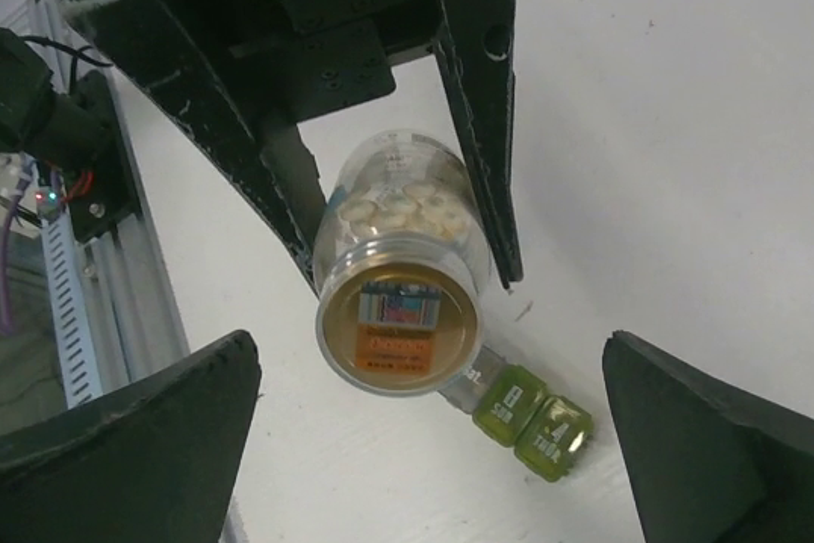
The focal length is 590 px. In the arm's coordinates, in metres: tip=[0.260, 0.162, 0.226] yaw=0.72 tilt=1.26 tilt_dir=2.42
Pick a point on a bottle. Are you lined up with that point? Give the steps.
Bottle: pixel (403, 265)
Spot straight below the gripper: (432, 343)
Gap right in the image: about 0.002 m
Gap up in the image: about 0.013 m
Image right, in the arm's axes = (cos(yaw), sin(yaw)) = (cos(0.72), sin(0.72)) = (0.752, 0.659)
Image up, in the arm's axes = (-sin(yaw), cos(yaw)) = (-0.659, 0.752)
Move = gap right * image right + gap up * image up = 0.002 * (0.752, 0.659) + 0.013 * (-0.659, 0.752) = (-0.007, 0.011) m
Target = tip + move = (0.260, 0.162) + (-0.007, 0.011) = (0.253, 0.173) m
Length of the move = sqrt((-0.007)^2 + 0.011^2) = 0.013 m
Lined up (within 0.02 m)? 0.013 < 0.02, so yes
